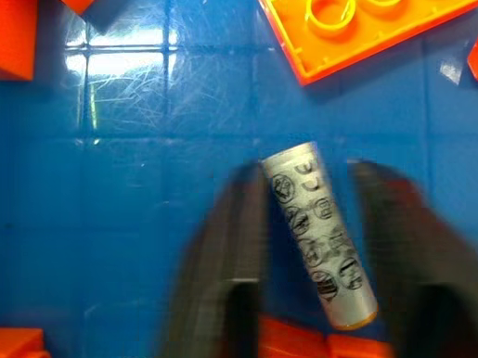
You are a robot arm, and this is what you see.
I'm about to grab the silver-grey battery. How wide is it, in inches? Answer: 0.5 inches.
Checking: how far is the silver-grey battery from my camera right now, in inches? Answer: 3.9 inches.
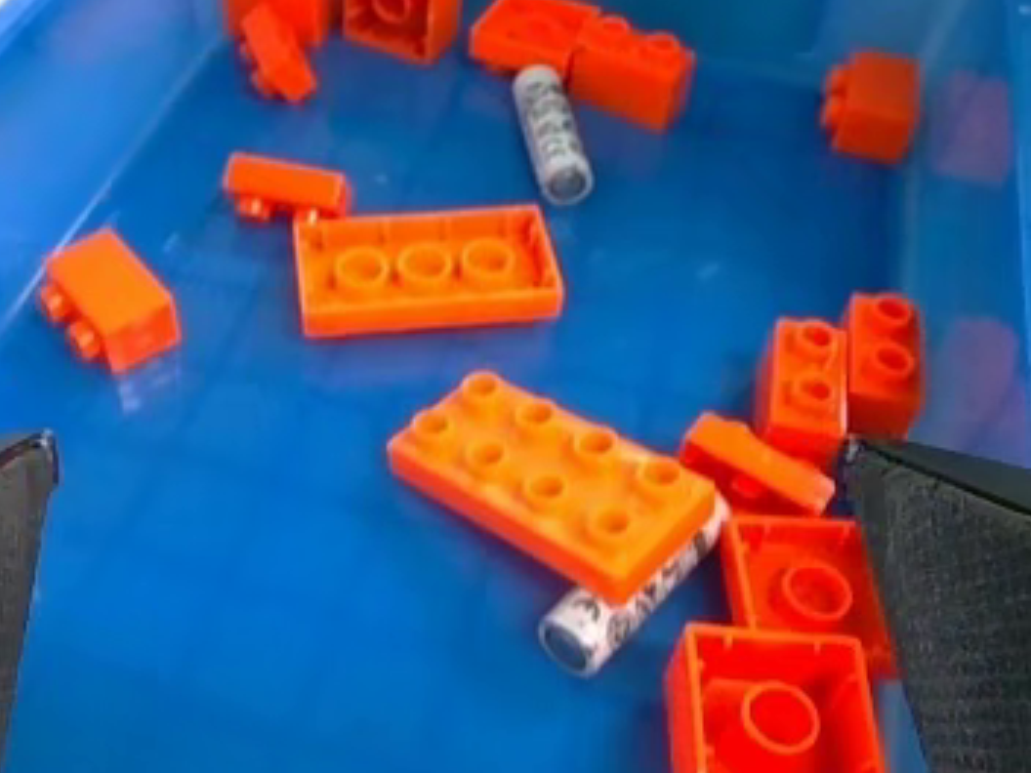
Checking: how far is the orange bricks from my camera right now, in inches? Answer: 10.2 inches.
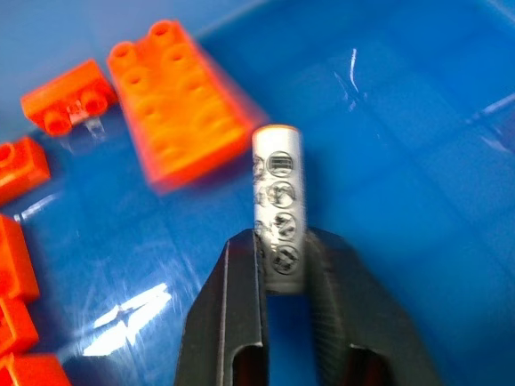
Checking: how far is the battery from my camera right now, in inches? Answer: 3.7 inches.
